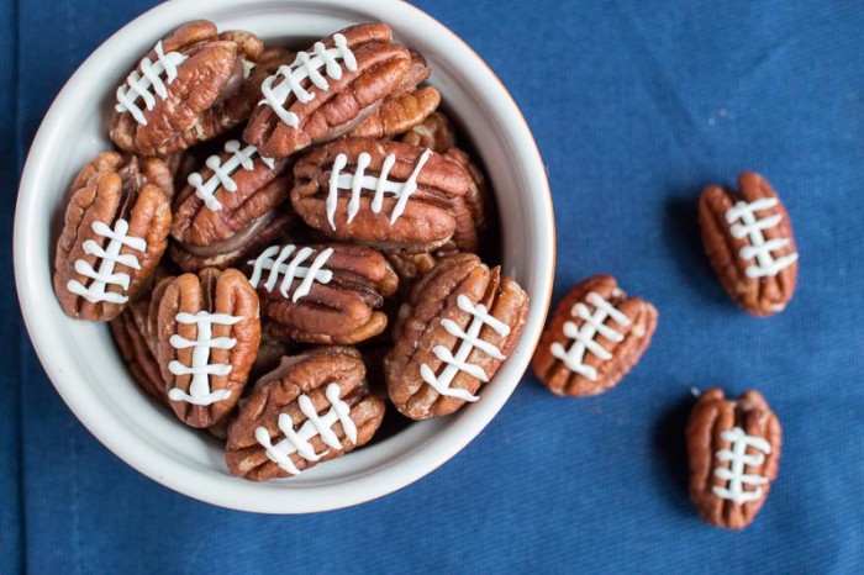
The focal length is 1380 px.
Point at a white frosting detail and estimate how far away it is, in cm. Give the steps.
Location: (464, 351)
Opposite edges: (441, 394), (485, 306)
Apparent span = √((485 − 441)² + (394 − 306)²) = 98 px
True span ≈ 1.8 cm
Depth = focal length × true span / apparent span = 1380 × 1.8 / 98 = 25.3 cm
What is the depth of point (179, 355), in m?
0.253
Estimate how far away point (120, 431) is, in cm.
25.7
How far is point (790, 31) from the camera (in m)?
0.325
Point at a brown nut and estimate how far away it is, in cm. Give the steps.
Location: (379, 194)
Opposite edges: (294, 183), (463, 195)
Apparent span = √((463 − 294)² + (195 − 183)²) = 169 px
True span ≈ 3.1 cm
Depth = focal length × true span / apparent span = 1380 × 3.1 / 169 = 25.3 cm
